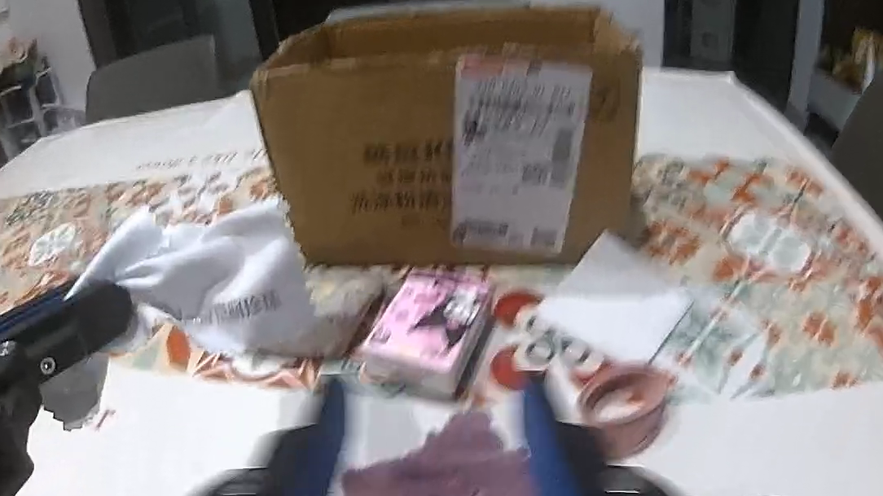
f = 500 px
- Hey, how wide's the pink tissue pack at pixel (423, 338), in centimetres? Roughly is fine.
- About 6 cm
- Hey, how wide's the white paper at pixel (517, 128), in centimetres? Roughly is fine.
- About 7 cm
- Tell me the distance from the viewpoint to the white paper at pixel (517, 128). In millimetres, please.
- About 275 mm
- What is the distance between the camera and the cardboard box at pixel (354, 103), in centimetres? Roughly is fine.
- About 28 cm
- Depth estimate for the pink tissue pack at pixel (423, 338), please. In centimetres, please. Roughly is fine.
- About 26 cm
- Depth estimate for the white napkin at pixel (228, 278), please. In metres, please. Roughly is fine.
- About 0.15 m
